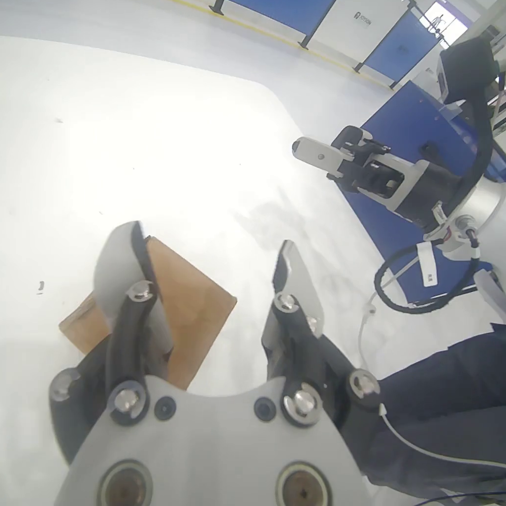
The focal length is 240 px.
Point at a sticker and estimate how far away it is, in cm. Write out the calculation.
Pixel: (425, 248)
Edges: (423, 241), (432, 286)
Apparent size = sqrt((432 - 423)^2 + (286 - 241)^2) = 46 px
True size: about 3.8 cm
Depth = focal length * true size / apparent size = 240 * 3.8 / 46 = 19.8 cm
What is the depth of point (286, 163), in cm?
44.7
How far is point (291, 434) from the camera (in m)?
0.054
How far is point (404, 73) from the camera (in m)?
3.918
